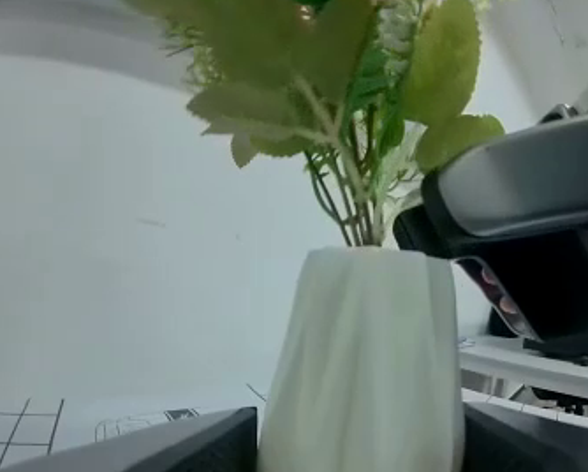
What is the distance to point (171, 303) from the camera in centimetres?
51.4

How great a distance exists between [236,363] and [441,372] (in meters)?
0.584

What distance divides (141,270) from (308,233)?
1.273 ft

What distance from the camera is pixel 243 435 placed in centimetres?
6.8

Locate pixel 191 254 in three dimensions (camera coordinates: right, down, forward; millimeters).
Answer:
(-210, 34, 546)

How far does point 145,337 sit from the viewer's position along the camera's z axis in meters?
0.480

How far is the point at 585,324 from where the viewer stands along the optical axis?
76mm

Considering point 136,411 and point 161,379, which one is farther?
point 161,379

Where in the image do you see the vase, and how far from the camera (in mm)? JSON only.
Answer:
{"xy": [363, 437], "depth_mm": 50}

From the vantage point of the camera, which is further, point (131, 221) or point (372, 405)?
point (131, 221)

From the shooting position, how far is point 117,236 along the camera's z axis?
1.581ft

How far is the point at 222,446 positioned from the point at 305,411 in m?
0.026

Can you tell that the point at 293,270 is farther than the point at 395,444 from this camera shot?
Yes

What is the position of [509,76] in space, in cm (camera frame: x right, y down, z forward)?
(147.8, -127.0, 145.0)

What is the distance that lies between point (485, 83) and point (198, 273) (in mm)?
1595

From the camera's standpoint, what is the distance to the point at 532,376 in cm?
55.2

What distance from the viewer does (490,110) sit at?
1.106 metres

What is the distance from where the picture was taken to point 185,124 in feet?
1.849
